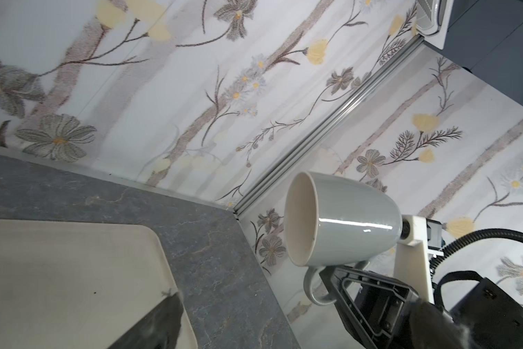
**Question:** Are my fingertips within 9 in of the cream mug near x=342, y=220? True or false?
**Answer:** True.

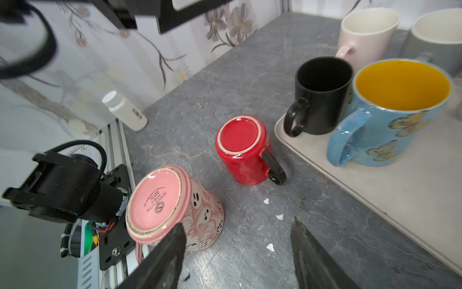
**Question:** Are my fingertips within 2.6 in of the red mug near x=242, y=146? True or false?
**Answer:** False.

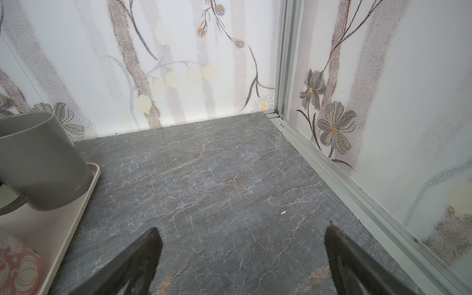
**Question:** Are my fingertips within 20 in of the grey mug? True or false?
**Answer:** True.

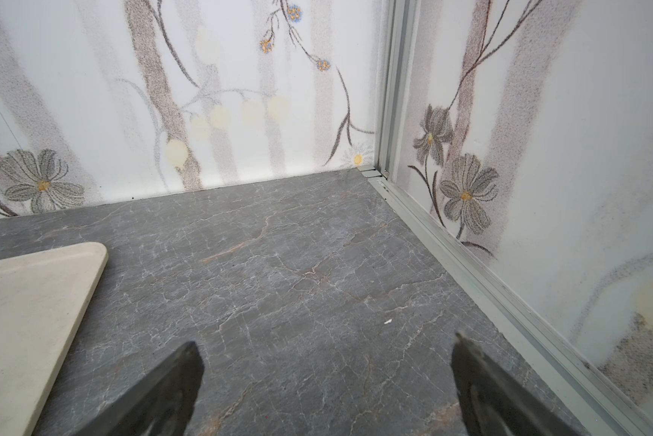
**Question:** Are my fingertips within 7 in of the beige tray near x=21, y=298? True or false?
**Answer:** False.

